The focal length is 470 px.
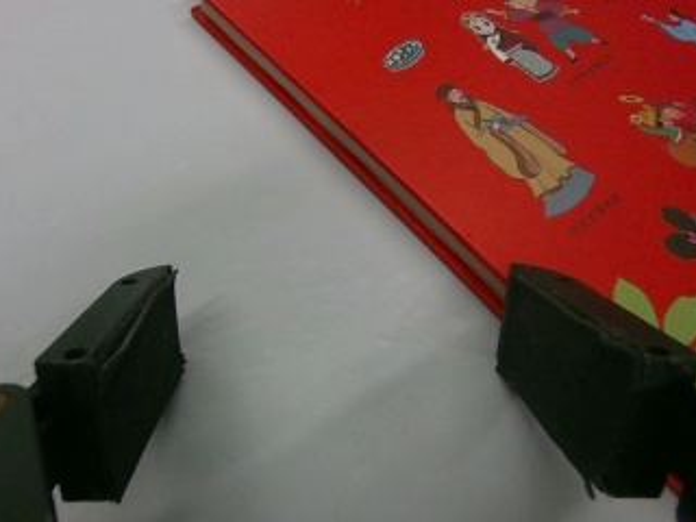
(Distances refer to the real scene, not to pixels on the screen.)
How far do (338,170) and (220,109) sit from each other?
0.041 m

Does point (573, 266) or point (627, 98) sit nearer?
point (573, 266)

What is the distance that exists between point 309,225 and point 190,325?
3.9 centimetres

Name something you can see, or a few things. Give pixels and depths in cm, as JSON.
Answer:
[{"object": "red book", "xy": [549, 131], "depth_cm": 12.6}]

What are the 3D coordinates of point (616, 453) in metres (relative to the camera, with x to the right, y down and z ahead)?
(0.037, 0.027, 0.069)

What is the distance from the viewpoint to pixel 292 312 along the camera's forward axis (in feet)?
0.361

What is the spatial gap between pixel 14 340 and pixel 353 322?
7.8cm

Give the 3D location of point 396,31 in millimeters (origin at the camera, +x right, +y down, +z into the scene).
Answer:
(14, -68, 141)

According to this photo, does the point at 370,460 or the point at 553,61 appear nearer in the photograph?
the point at 370,460

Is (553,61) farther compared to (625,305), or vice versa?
(553,61)

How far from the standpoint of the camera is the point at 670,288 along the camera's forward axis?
10.7 cm

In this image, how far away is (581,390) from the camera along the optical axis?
0.075 metres

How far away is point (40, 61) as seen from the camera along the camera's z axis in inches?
5.51

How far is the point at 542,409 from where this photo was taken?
8.4 cm

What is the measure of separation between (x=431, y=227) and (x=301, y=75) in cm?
5.6

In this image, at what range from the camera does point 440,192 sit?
11.5 cm

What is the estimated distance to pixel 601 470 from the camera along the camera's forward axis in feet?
0.236

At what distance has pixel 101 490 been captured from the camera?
6.1cm
